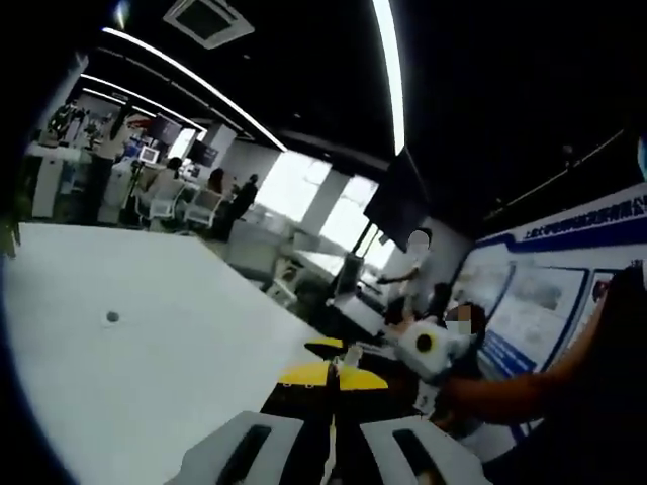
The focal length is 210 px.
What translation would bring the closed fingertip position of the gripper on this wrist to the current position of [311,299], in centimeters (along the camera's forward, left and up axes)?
(219.7, 24.8, -34.4)

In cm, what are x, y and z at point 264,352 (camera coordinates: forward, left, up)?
(57.6, 21.0, -26.4)

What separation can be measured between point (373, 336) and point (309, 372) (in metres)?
0.841

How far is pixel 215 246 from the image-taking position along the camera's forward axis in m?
3.059

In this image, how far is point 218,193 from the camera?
268.7 centimetres

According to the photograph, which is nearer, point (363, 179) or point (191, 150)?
point (191, 150)

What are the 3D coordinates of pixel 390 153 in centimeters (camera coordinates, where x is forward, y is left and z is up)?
(350.3, -103.7, 204.9)

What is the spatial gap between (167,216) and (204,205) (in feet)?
1.969

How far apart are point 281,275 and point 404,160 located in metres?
1.874

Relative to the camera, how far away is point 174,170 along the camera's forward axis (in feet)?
6.266

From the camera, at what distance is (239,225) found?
1415 mm

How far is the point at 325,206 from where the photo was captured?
4977 mm

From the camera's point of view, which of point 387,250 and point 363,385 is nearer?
point 363,385

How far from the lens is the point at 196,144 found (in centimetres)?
241.8

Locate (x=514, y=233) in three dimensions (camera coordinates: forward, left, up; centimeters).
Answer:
(213.8, -244.0, 40.5)

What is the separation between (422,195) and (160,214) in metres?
2.779

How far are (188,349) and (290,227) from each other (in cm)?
483.8

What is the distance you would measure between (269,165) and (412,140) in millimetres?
4027

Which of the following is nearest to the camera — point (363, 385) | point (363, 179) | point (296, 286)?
point (363, 385)

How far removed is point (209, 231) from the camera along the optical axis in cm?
326.9

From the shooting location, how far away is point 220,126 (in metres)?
4.412

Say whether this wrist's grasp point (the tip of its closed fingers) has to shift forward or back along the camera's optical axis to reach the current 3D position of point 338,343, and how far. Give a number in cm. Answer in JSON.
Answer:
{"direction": "forward", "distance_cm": 14.0}

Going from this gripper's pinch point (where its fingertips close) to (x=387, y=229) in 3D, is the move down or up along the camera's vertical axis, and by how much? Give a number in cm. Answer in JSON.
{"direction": "up", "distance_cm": 20.8}

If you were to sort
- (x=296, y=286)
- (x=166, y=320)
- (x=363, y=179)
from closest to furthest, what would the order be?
(x=166, y=320) < (x=296, y=286) < (x=363, y=179)

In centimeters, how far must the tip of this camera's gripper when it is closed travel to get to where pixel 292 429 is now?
7.5

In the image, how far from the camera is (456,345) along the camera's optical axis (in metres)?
0.228

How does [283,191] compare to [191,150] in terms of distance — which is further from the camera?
[283,191]
